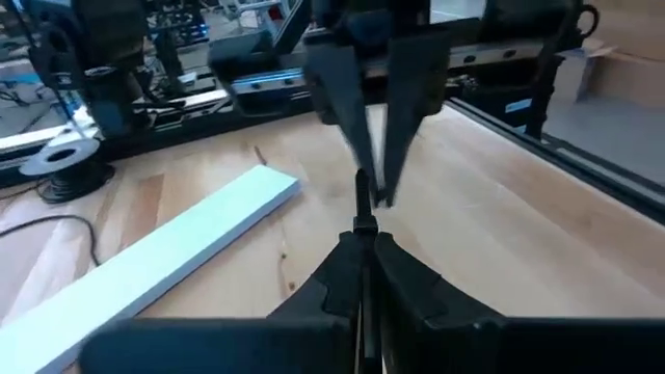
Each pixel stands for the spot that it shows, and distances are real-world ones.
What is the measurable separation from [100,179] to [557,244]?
0.404 meters

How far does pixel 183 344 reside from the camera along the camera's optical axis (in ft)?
0.115

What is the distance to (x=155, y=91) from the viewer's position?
416 millimetres

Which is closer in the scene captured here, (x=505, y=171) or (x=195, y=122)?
(x=505, y=171)

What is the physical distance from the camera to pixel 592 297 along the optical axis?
17.4 centimetres

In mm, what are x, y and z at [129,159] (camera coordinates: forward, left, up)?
(388, 239, 35)

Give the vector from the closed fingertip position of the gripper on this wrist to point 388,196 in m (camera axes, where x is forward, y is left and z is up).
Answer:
(0.047, -0.014, 0.016)

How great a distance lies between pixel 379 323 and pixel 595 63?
3025 millimetres

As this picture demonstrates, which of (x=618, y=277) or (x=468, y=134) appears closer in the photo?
(x=618, y=277)

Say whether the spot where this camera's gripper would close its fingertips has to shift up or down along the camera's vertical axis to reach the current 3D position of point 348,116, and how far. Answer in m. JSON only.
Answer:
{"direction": "up", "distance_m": 0.055}

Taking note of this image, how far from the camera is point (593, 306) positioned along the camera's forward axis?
0.170m

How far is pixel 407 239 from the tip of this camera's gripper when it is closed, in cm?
12.4

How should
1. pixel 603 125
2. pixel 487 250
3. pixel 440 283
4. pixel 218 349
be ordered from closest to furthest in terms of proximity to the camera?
1. pixel 218 349
2. pixel 440 283
3. pixel 487 250
4. pixel 603 125

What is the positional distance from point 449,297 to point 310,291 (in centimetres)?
2.7

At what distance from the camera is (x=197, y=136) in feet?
1.322

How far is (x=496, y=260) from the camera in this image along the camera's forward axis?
0.666 feet

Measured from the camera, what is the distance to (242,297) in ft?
0.668

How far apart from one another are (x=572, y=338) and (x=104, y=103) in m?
0.430

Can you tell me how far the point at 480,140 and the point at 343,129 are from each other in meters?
0.204

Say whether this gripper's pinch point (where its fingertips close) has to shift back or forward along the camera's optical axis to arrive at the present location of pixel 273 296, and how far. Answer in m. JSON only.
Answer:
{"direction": "forward", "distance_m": 0.092}

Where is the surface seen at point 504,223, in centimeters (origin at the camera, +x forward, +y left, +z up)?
(22.7, -11.4, -2.3)

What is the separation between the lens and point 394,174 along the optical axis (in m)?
0.158

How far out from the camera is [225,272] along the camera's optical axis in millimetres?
221

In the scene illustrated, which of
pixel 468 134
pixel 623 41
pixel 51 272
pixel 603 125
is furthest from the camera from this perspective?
pixel 623 41

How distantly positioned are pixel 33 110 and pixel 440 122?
141.14 inches

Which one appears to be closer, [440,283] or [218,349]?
[218,349]

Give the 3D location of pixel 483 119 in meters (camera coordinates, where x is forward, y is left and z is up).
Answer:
(0.350, -0.155, 0.073)
